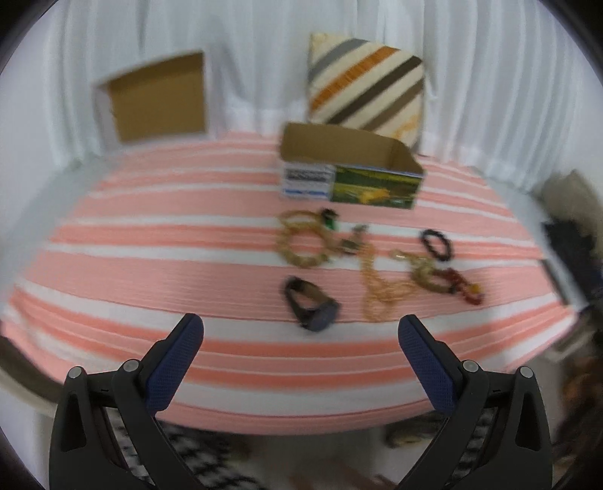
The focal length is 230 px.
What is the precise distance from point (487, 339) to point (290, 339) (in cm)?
29.3

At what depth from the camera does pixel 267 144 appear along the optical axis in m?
0.637

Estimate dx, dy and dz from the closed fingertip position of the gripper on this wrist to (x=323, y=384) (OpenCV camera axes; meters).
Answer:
(0.024, 0.103, 0.078)

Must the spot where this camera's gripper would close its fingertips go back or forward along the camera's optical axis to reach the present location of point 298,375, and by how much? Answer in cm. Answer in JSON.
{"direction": "forward", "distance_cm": 8.3}

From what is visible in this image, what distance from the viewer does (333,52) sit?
0.509 metres

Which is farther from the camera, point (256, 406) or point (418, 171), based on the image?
point (418, 171)

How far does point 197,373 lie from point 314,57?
81.1 centimetres

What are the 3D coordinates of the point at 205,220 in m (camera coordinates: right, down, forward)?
(-0.160, -0.049, 0.373)

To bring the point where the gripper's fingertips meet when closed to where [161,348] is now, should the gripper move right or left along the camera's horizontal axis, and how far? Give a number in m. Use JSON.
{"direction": "left", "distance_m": 0.053}

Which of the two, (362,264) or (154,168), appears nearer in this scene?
(362,264)

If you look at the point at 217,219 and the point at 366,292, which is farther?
the point at 217,219

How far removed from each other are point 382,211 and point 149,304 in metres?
0.429

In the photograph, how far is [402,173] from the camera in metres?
0.387

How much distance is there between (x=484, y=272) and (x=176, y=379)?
0.483 m

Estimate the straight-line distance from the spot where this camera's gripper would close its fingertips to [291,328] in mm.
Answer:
135

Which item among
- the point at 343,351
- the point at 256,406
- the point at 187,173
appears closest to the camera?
the point at 256,406

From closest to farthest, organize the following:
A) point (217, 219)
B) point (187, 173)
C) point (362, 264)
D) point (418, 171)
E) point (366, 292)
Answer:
point (366, 292) → point (362, 264) → point (217, 219) → point (418, 171) → point (187, 173)

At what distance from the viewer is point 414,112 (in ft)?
2.003

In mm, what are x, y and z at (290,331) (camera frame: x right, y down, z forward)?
(-10, 92, 250)

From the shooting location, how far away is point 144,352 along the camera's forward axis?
0.671ft

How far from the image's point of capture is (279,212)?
1.324 feet

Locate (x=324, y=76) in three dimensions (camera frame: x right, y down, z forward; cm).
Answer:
(7.6, -52.1, 55.6)

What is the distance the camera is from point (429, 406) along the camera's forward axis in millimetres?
186

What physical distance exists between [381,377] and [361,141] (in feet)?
1.716

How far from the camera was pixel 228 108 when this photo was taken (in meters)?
0.651

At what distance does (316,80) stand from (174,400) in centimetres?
79.9

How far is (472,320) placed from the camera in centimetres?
26.7
